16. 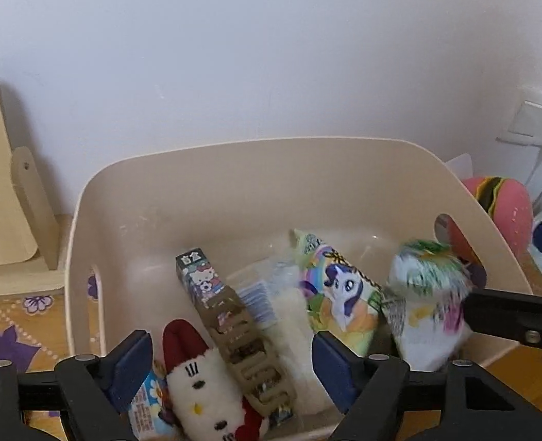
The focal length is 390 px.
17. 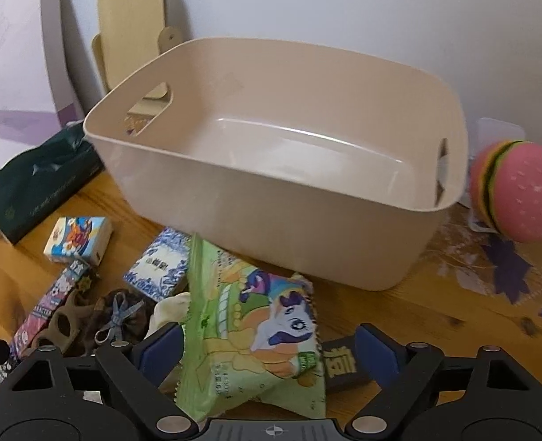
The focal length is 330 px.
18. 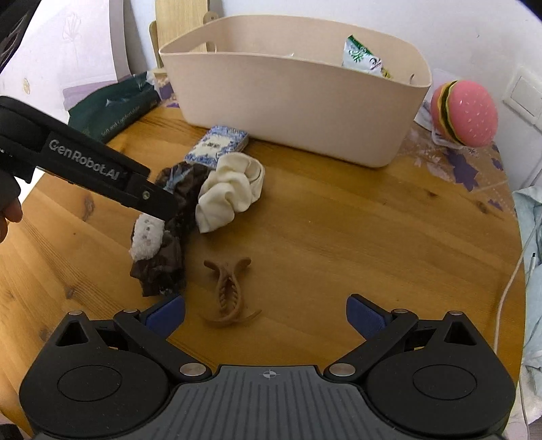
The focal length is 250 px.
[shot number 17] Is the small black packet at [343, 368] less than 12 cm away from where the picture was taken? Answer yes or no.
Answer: no
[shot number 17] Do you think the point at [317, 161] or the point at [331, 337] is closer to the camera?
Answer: the point at [331, 337]
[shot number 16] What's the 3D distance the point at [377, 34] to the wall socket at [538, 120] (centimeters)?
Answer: ~24.9 cm
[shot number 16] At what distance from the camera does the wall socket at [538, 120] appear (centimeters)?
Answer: ~37.6 cm
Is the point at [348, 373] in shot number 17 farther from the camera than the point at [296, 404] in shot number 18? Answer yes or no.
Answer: yes
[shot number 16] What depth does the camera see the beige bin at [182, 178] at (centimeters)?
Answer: ~29.2 cm
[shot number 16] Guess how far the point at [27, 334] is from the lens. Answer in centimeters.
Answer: ~28.4 cm
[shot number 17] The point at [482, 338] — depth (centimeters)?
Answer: ~22.7 cm
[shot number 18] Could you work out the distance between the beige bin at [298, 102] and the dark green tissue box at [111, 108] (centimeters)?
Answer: ~29.8 cm
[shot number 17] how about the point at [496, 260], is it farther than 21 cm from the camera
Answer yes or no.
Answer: yes
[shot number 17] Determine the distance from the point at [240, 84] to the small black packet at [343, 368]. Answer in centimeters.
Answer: ~34.9 cm
